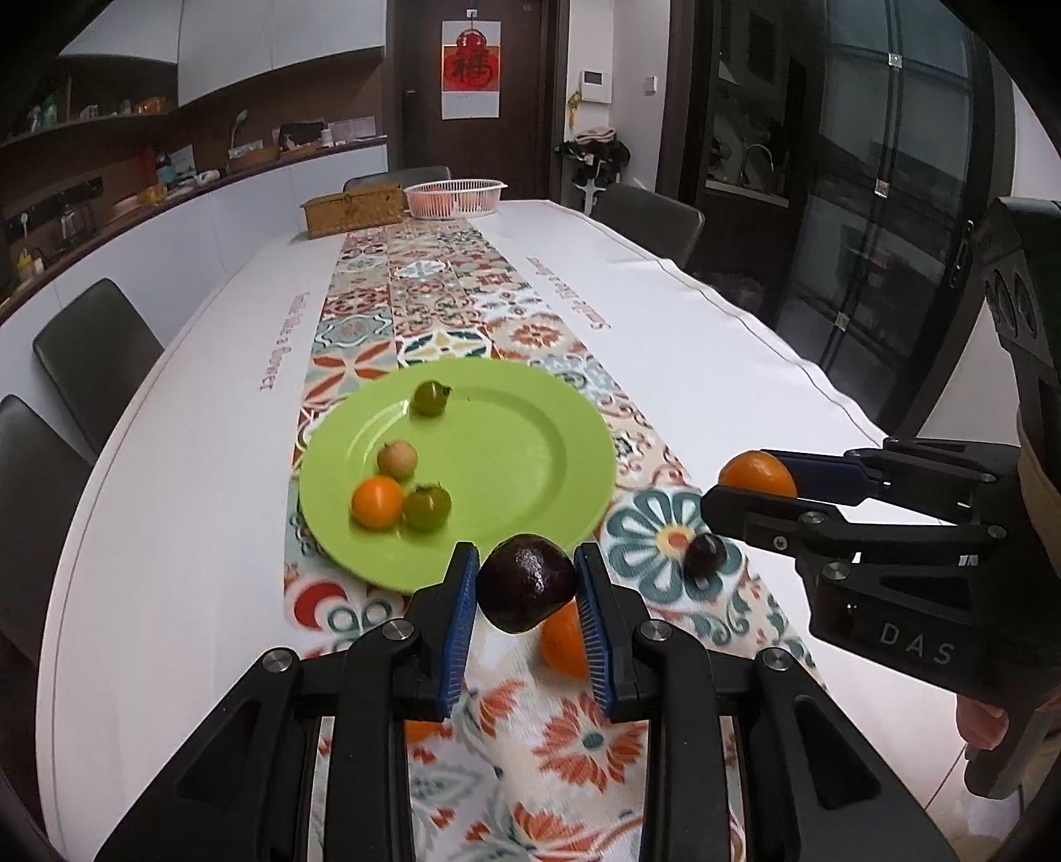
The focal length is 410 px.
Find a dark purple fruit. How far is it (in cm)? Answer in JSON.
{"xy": [528, 581], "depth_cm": 10.6}
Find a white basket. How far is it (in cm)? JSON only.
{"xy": [455, 197], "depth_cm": 81.8}
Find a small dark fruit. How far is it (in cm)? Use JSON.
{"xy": [703, 554], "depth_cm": 21.6}
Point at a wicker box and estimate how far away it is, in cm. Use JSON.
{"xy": [352, 211], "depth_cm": 81.0}
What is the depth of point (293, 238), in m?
0.865
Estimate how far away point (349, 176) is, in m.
1.422
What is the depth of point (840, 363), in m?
1.085
